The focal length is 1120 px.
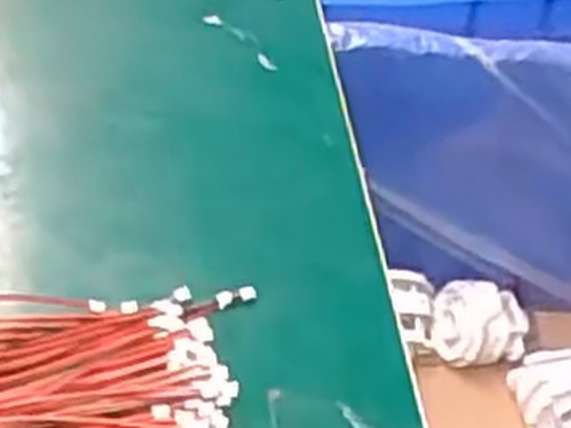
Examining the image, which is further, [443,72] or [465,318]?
[465,318]

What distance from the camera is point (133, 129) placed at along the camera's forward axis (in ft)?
1.503

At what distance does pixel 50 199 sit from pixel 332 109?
129mm

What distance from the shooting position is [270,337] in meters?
0.399

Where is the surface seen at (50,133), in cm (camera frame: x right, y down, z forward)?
(-9.6, -3.3, 45.5)

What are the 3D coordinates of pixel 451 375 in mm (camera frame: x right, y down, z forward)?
(140, 137, 953)

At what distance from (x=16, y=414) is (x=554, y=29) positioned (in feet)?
2.202

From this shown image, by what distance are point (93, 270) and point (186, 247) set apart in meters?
0.036

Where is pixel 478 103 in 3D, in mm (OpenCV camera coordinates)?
(142, -81, 836)

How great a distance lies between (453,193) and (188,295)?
1.684 feet

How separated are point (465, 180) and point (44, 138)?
0.491 meters

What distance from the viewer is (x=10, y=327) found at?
365 millimetres

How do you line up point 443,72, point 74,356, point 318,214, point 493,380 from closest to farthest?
point 74,356, point 318,214, point 443,72, point 493,380

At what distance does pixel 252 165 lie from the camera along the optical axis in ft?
1.483

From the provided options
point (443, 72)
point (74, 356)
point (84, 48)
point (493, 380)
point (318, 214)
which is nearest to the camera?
point (74, 356)

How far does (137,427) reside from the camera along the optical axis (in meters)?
0.345

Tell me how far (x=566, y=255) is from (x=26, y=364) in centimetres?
65.4

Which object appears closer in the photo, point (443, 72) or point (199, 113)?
point (199, 113)

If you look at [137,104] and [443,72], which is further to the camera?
[443,72]

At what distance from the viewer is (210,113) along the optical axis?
1.552 ft

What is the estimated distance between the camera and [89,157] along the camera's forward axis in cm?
44.7

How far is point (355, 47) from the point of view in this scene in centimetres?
81.0

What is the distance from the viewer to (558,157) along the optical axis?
865 mm
